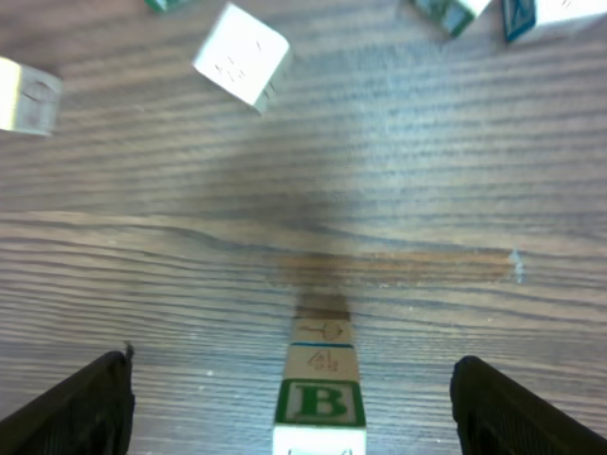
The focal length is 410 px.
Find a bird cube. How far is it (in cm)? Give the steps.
Position in the image: (243, 58)
Edges: (225, 90), (265, 26)
Size in pixels = √((265 − 225)² + (90 − 26)²) = 75 px
Physical size ≈ 3.1 cm
Depth = focal length × physical size ÷ size in pixels = 410 × 3.1 ÷ 75 = 16.9 cm
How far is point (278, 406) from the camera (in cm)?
13.8
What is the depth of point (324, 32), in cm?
19.7
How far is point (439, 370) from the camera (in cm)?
21.7
